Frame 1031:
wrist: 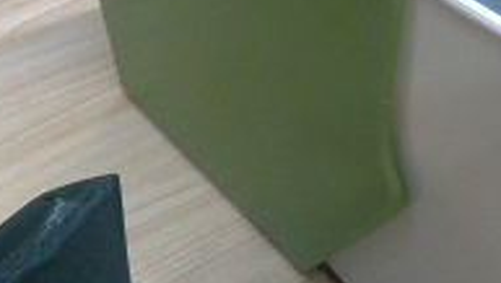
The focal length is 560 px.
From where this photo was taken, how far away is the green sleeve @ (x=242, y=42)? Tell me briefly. 5.9 inches or so.
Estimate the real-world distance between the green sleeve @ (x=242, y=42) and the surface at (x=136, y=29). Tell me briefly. The distance is about 2.7 inches.
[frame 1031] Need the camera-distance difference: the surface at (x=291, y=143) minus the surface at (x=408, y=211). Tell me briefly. 1.2 inches farther.
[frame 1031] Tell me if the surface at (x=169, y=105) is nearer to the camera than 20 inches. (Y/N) Y
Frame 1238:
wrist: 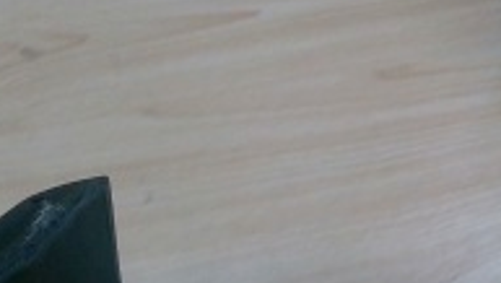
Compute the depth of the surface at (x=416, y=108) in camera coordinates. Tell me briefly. Its depth is about 8.2 inches.
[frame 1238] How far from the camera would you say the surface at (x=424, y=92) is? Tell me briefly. 8.5 inches, roughly.
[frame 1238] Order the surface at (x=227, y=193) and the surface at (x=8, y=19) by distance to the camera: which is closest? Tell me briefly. The surface at (x=227, y=193), by the look of it.
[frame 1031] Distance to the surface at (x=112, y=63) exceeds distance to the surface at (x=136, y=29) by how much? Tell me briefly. 2.3 inches, approximately.
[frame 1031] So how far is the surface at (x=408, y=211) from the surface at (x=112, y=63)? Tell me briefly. The distance is about 7.1 inches.
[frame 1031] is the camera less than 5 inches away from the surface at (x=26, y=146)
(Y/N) N
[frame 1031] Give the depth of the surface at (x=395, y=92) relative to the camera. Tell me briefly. Close to 4.0 inches.
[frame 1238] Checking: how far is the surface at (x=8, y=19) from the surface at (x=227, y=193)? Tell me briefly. About 5.1 inches, straight-line.
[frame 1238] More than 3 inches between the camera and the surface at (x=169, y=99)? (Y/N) Y
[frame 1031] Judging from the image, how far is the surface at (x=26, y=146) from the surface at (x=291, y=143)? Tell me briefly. That's roughly 4.9 inches.
